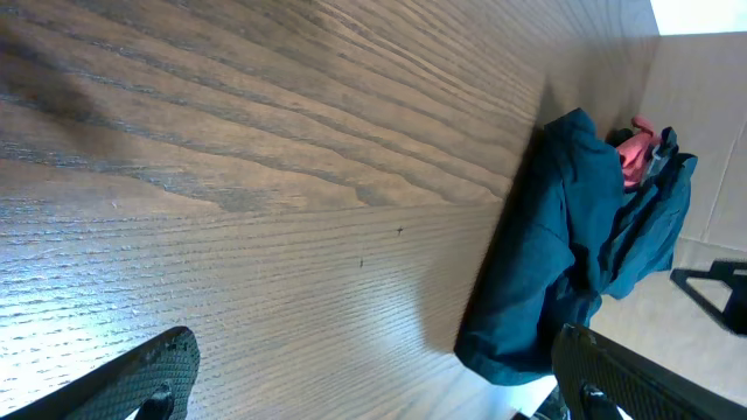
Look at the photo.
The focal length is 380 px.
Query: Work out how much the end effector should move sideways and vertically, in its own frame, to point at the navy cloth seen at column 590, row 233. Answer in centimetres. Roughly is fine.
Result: 22 right / 12 down
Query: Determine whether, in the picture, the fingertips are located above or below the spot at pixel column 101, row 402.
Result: above
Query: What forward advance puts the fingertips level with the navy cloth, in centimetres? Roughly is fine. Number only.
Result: 26
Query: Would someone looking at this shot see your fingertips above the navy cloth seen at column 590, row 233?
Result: no
